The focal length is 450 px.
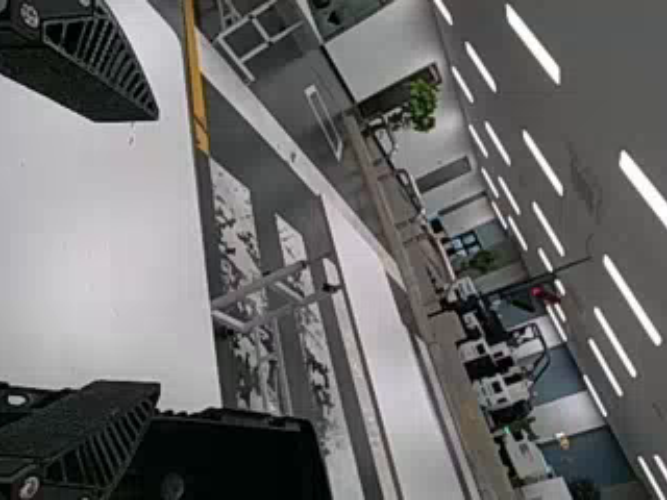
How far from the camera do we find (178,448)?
36.1cm

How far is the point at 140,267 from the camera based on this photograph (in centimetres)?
54.4

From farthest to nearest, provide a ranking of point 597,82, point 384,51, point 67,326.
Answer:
point 384,51 → point 597,82 → point 67,326

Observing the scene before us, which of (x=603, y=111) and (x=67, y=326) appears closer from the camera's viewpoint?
(x=67, y=326)

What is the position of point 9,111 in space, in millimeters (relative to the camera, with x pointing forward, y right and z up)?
(460, -337, 144)

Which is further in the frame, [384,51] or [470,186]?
[470,186]

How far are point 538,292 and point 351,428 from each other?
451.0cm

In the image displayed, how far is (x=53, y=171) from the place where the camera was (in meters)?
0.481

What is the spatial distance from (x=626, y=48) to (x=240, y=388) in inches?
145.90

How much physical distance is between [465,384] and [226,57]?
565.7cm

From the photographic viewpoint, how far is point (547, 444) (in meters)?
10.684

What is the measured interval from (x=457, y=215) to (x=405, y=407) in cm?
879.6

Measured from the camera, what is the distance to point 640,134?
376.8 cm

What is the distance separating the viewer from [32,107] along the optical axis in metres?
0.494

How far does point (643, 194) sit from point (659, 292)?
148.1 cm

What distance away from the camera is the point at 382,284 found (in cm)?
178.4

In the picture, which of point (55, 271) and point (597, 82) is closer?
point (55, 271)

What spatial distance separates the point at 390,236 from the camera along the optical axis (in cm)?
723.1

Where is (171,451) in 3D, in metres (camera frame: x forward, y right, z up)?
(0.363, -0.131, -0.163)

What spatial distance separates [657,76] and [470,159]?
6.128m

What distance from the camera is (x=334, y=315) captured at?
3.466 meters

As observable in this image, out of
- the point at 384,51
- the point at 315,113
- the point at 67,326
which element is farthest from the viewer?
the point at 384,51

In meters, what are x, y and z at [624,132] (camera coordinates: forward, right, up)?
(4.048, 2.592, 1.052)
